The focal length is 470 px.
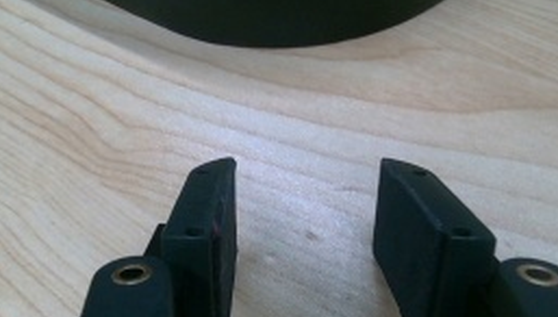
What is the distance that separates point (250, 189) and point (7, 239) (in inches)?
2.55

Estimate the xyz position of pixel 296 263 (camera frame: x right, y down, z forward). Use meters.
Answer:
(0.004, 0.025, 0.111)

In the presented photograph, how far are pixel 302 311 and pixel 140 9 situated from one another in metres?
0.11

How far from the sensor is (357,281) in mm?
107

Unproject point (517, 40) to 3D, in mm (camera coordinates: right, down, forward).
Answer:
(70, -35, 142)

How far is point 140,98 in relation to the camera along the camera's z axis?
142mm

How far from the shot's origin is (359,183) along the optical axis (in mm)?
121

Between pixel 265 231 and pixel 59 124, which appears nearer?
pixel 265 231

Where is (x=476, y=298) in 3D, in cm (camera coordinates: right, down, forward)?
(3.0, 2.1, 7.1)

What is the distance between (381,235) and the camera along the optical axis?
108 mm

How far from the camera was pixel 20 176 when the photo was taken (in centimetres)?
13.1

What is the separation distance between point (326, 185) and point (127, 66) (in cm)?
7.6

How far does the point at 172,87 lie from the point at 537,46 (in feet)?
0.35

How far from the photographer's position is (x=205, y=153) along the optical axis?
130 mm

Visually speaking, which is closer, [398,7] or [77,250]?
[77,250]

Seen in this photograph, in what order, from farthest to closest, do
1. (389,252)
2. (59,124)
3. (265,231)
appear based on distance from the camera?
1. (59,124)
2. (265,231)
3. (389,252)

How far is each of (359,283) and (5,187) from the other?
99 millimetres

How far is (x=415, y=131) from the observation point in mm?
128

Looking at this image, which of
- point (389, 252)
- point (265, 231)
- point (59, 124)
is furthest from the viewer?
point (59, 124)

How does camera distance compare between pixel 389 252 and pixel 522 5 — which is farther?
pixel 522 5

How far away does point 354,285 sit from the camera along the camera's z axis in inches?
4.20

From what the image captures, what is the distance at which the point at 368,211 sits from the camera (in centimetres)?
11.6

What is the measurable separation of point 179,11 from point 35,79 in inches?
2.03
